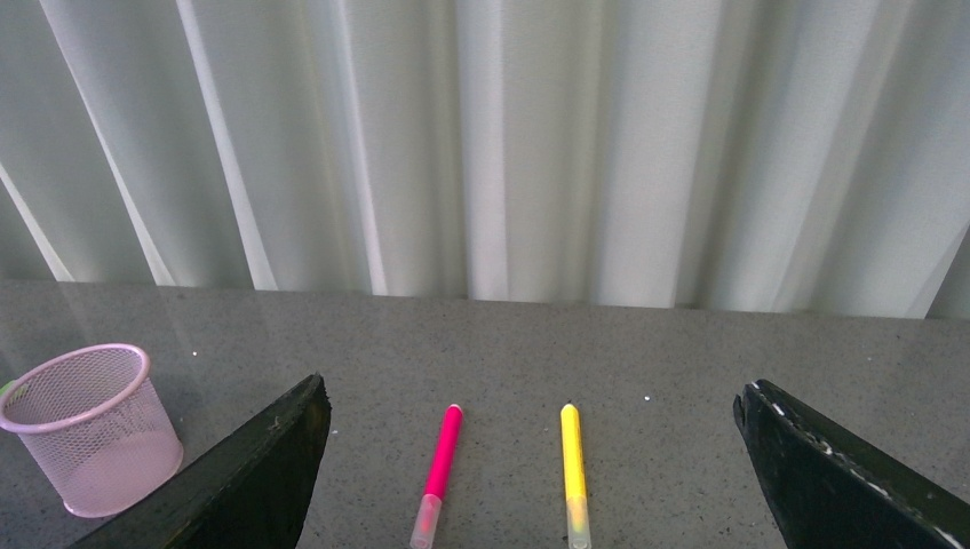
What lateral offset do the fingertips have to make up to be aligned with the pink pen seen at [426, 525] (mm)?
Left: 55 mm.

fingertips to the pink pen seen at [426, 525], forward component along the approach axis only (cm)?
15 cm.

